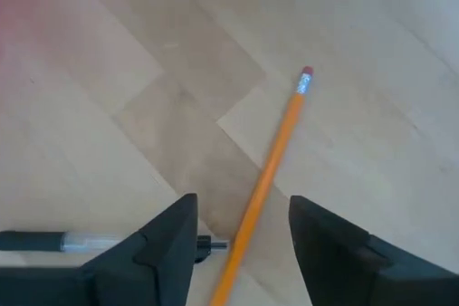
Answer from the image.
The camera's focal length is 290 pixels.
Operator: One person says the black grip at pixel (30, 241) is left of the orange pencil at pixel (274, 167) in the camera view; another says right. Which word did the mistaken person use: left or right?
Options: right | left
Robot: right
Operator: To grab the black grip at pixel (30, 241) from the side while staying clear of the orange pencil at pixel (274, 167), approach from its left or right side, camera's view?
Options: left | right
Robot: left
